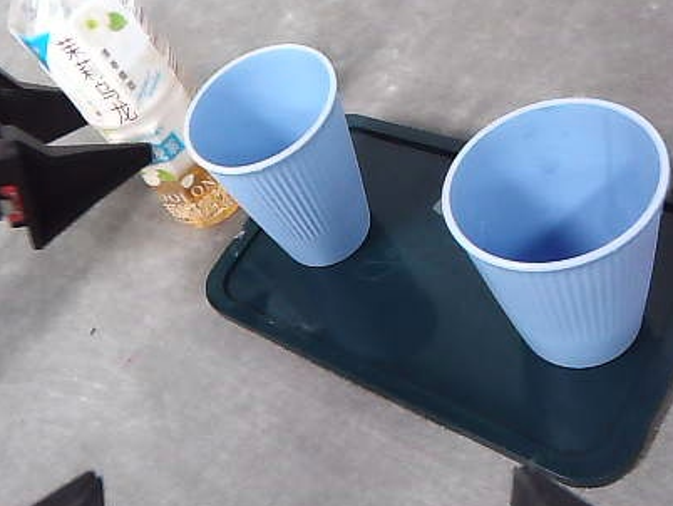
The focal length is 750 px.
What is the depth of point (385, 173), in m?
0.473
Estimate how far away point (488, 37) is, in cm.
50.2
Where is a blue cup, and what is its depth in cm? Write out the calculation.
Location: (267, 123)
Opposite edges: (247, 53), (299, 260)
Size in pixels = sqrt((299 - 247)^2 + (260 - 53)^2) = 213 px
Actual size ≈ 11.8 cm
Depth = focal length * actual size / size in pixels = 750 * 11.8 / 213 = 41.5 cm
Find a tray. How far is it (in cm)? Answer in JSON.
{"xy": [400, 319], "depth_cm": 41.4}
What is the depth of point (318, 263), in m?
0.449
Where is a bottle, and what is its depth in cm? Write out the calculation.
Location: (77, 17)
Opposite edges: (67, 96), (147, 27)
Size in pixels = sqrt((147 - 67)^2 + (96 - 27)^2) = 106 px
Actual size ≈ 5.8 cm
Depth = focal length * actual size / size in pixels = 750 * 5.8 / 106 = 41.0 cm
